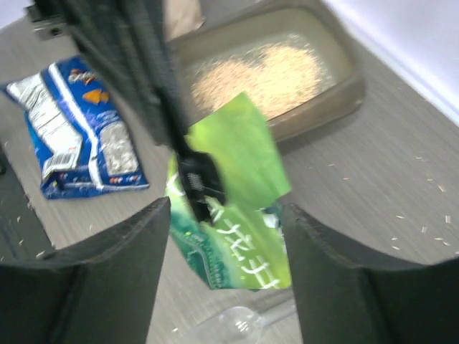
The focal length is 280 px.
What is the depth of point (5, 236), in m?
0.48
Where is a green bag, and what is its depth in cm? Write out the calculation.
Pixel: (238, 254)
Edges: (227, 103), (228, 288)
Size in pixels = √((228 - 227)² + (288 - 103)²) = 185 px
Physical size ≈ 21.2 cm
Distance from the camera = focal length · physical size / size in pixels = 280 · 21.2 / 185 = 32.1 cm
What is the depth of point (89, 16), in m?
0.12
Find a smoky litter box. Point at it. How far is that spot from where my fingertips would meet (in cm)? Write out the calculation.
Where the fingertips would meet: at (225, 205), depth ≈ 14.9 cm
Smoky litter box: at (284, 53), depth ≈ 56.5 cm
Forward = object depth - fingertip depth = 56.5 - 14.9 = 41.6 cm
Right of the fingertips ≈ 11.1 cm
Down from the fingertips ≈ -25.7 cm
Straight-line distance = √(forward² + right² + down²) = √(41.6² + 11.1² + (-25.7)²) = 50.1 cm
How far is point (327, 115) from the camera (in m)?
0.44
